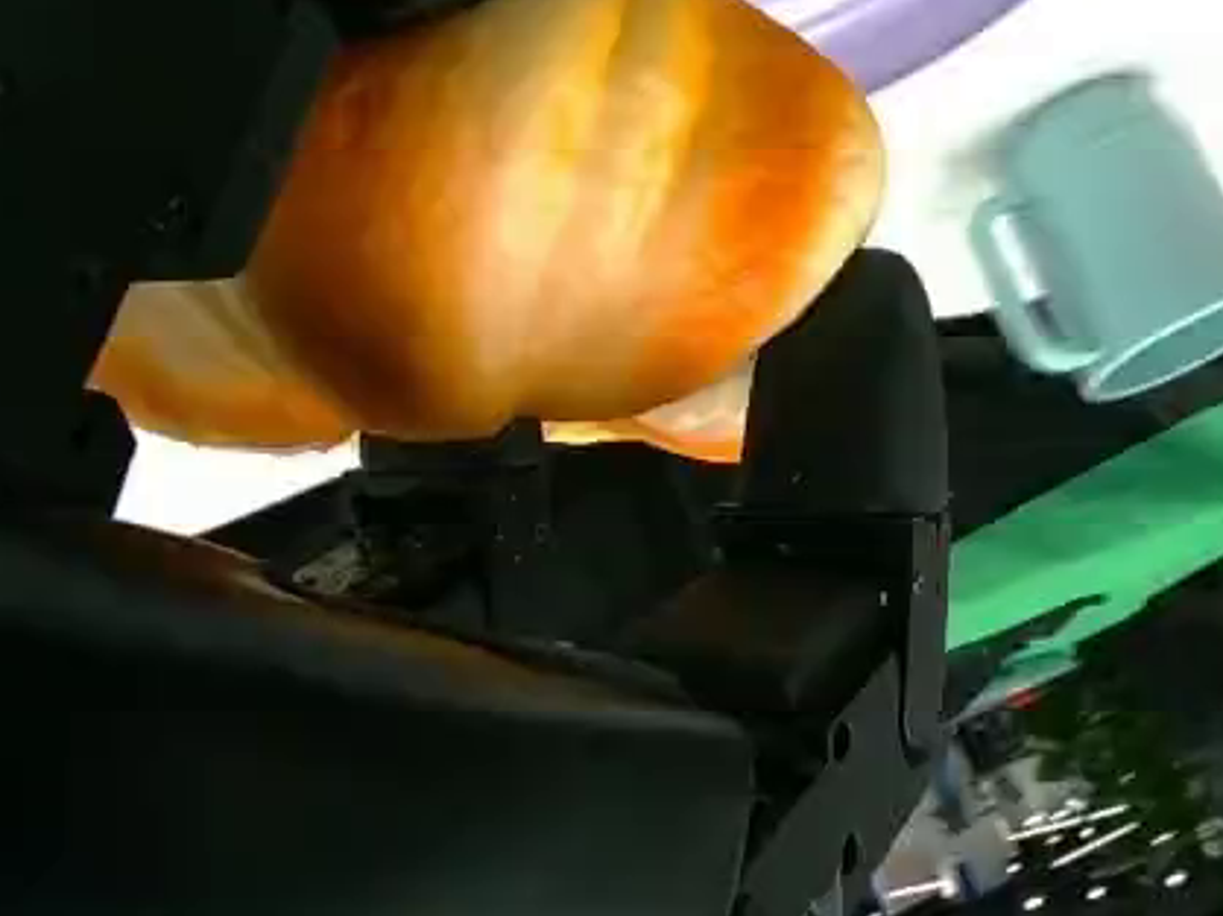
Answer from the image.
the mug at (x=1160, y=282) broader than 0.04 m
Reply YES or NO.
YES.
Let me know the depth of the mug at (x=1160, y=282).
I'd say 14.6 in.
